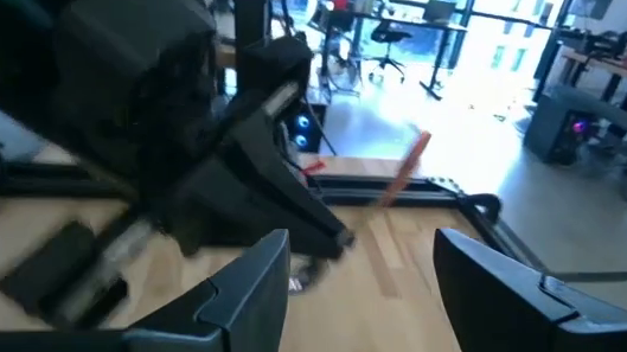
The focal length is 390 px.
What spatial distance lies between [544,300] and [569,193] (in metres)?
3.228

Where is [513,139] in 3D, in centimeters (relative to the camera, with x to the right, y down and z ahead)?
(188.8, -34.7, 354.0)

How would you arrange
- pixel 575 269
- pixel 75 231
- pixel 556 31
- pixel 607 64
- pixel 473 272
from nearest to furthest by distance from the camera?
pixel 473 272
pixel 75 231
pixel 575 269
pixel 607 64
pixel 556 31

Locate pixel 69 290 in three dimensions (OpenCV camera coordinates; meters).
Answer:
(-0.090, 0.043, 0.146)

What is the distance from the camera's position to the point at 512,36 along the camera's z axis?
167.08 inches

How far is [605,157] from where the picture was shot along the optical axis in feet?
10.288

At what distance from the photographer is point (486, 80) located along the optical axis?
14.566 ft

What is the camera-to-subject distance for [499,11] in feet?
13.644

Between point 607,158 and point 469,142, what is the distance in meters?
1.151

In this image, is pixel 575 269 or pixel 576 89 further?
pixel 576 89

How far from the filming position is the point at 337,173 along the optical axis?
713mm

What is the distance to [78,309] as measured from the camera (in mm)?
149

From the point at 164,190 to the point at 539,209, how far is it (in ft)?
9.080

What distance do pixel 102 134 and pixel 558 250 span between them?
244.1cm

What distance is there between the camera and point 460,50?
4.413 metres

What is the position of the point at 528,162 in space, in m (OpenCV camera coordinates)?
(1.778, -0.109, 3.101)

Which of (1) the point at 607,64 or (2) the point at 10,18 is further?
(1) the point at 607,64

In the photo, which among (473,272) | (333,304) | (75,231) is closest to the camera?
(473,272)

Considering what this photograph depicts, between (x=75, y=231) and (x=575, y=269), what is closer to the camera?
(x=75, y=231)

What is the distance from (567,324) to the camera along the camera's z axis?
58 millimetres

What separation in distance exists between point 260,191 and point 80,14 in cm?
9.9

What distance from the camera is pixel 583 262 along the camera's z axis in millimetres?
2003

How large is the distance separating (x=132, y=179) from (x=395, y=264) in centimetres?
42.0
